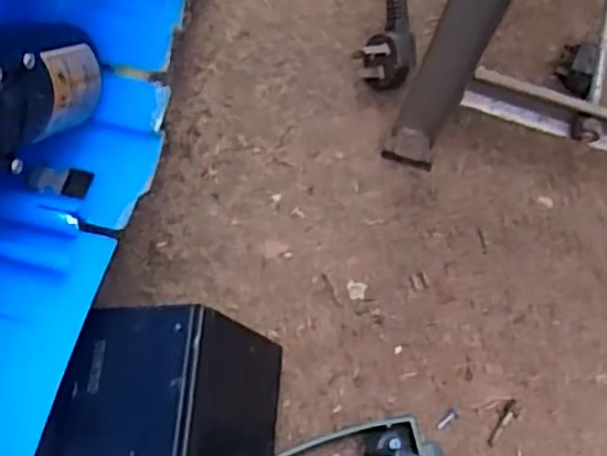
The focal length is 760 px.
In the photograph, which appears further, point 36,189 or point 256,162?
point 256,162

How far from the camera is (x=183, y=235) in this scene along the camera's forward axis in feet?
1.618

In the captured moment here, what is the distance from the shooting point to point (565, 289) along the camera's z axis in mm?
490

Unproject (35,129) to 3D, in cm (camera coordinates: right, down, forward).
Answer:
(-10.2, -3.7, 29.3)

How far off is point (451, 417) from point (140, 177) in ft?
0.774

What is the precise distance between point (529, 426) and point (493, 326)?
65mm

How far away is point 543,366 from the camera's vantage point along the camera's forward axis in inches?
18.52

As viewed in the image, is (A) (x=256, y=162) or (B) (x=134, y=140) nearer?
(B) (x=134, y=140)

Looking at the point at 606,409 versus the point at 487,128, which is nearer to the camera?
the point at 606,409

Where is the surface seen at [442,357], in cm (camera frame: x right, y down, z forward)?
(8.6, 8.1, 46.9)

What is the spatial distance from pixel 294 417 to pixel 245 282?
0.298 ft

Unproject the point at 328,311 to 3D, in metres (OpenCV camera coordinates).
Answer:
(0.016, 0.053, 0.479)

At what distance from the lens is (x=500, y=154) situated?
0.525 meters

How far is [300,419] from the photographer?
45.3 centimetres

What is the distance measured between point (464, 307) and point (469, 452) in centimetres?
9.1

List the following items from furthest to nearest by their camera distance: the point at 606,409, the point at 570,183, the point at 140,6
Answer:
the point at 570,183 > the point at 606,409 > the point at 140,6

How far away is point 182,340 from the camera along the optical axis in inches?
13.80

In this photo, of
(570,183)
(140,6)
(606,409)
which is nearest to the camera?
(140,6)

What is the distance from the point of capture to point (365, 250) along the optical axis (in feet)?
1.630

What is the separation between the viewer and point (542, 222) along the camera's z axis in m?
0.506

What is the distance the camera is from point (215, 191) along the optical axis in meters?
0.509

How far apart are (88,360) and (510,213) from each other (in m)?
0.290

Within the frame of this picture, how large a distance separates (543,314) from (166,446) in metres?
0.264
